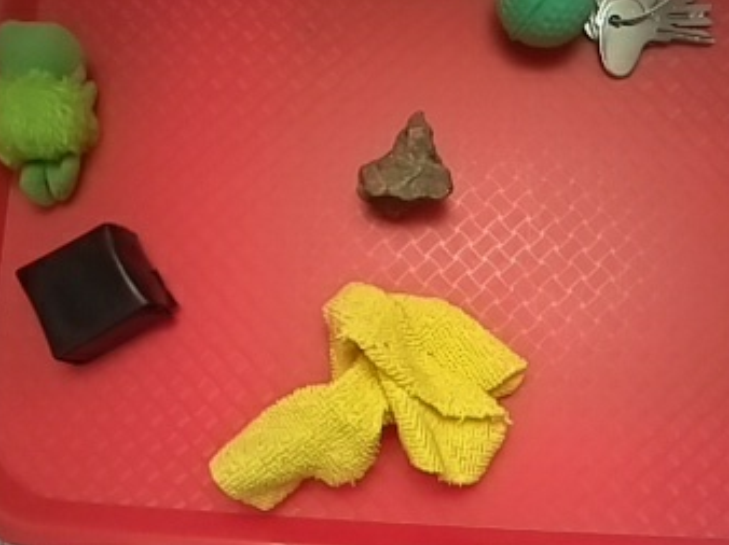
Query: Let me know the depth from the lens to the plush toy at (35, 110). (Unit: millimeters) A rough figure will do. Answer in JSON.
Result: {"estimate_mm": 302}
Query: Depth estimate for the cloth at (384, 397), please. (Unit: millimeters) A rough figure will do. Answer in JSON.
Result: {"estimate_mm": 257}
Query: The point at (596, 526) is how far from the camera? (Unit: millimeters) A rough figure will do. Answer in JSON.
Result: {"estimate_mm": 267}
